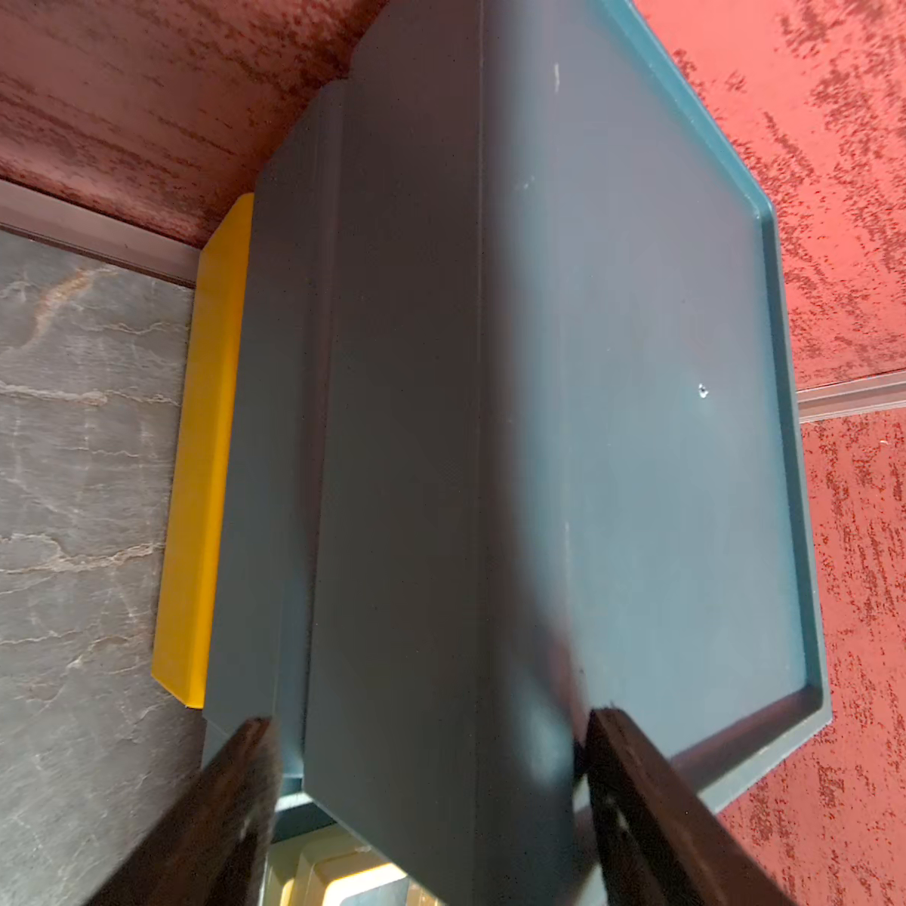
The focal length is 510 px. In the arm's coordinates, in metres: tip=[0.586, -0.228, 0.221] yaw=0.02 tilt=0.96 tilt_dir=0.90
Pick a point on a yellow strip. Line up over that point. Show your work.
Yellow strip: pixel (204, 436)
Going straight down, the gripper lands at: (432, 736)
Error right in the picture ≈ 0.000 m
Error up in the picture ≈ 0.081 m
Picture right, in the arm's axes = (cos(yaw), sin(yaw)) = (cos(0.02), sin(0.02)) = (1.000, 0.020)
Picture up, in the arm's axes = (-sin(yaw), cos(yaw)) = (-0.020, 1.000)
Move = error right × picture right + error up × picture up = 0.000 × (1.000, 0.020) + 0.081 × (-0.020, 1.000) = (-0.002, 0.081) m
New position = tip + move = (0.586, -0.228) + (-0.002, 0.081) = (0.584, -0.147) m
Length of the move = √((-0.002)² + 0.081²) = 0.081 m
Lined up already (within 0.02 m)? 0.081 ≥ 0.02, so no
